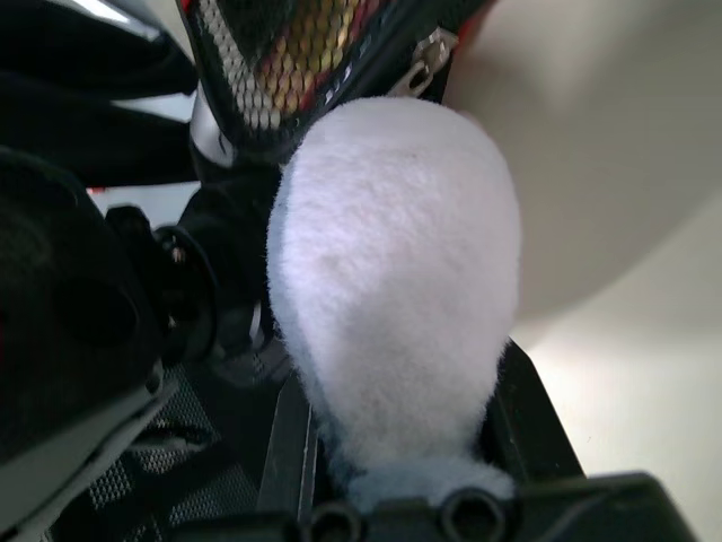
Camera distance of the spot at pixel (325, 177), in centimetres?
About 6.3 cm.

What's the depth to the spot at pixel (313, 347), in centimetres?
About 6.1 cm.

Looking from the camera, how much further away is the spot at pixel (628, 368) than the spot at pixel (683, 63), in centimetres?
About 2.2 cm.

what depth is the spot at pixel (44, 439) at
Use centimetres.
About 12.1 cm.

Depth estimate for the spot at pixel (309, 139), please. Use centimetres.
About 6.9 cm.

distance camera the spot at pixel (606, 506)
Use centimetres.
About 4.7 cm.

